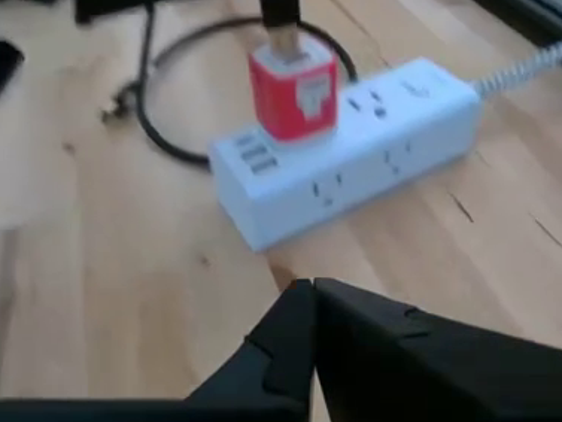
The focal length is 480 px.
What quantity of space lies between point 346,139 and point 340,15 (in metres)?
0.20

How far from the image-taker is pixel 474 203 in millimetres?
246

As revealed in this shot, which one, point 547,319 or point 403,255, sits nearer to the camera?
point 547,319

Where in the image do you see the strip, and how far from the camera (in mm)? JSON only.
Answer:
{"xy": [357, 151], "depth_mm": 226}

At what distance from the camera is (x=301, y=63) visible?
203mm

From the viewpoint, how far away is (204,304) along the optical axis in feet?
0.71

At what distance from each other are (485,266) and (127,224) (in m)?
0.18

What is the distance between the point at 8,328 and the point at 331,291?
182 millimetres

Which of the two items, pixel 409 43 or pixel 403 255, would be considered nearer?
pixel 403 255

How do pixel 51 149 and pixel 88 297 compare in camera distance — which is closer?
pixel 88 297

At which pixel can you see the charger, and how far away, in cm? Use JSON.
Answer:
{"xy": [292, 90], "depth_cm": 20.4}

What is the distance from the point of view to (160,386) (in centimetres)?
19.0

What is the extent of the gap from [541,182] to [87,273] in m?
0.23

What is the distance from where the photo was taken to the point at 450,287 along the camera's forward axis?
214 millimetres

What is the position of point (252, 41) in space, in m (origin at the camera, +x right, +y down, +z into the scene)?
(-0.022, -0.130, 0.370)

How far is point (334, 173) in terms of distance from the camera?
0.742 feet

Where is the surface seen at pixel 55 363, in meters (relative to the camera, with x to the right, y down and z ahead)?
(-0.096, 0.065, 0.200)

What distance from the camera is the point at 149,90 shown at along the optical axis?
0.34 metres

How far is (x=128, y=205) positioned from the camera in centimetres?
26.1
